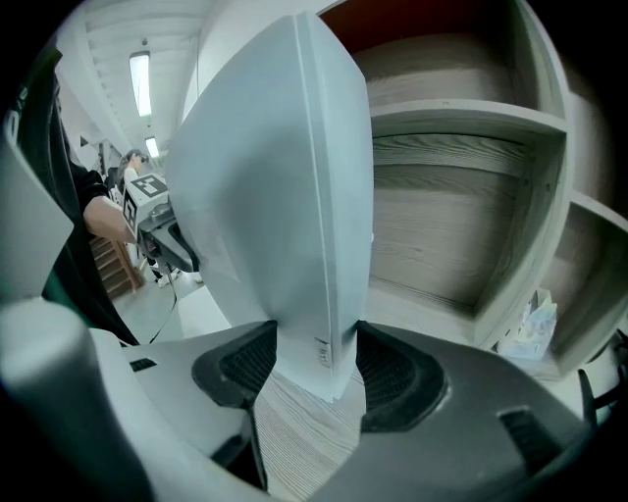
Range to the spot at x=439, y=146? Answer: 0.170 m
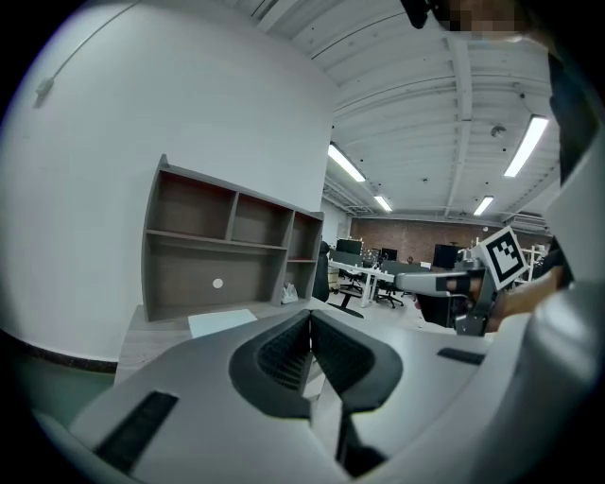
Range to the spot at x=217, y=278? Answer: 0.634 m
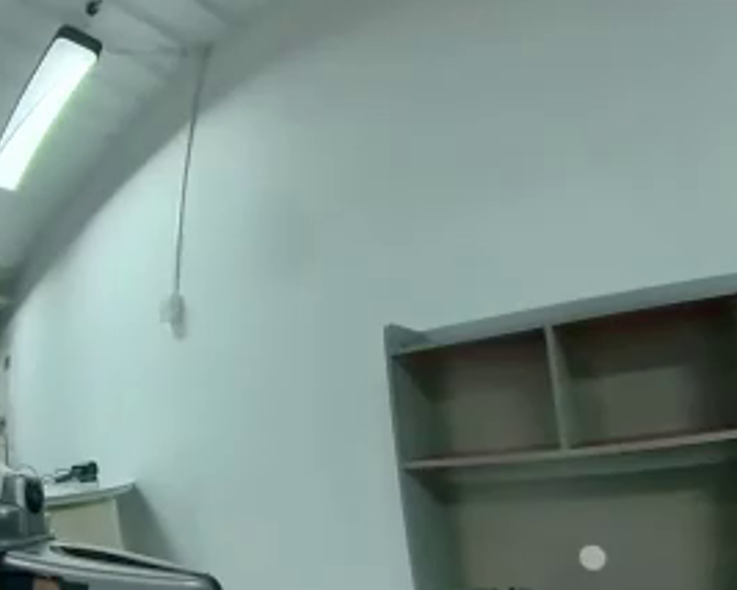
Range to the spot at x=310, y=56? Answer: 1.450 m
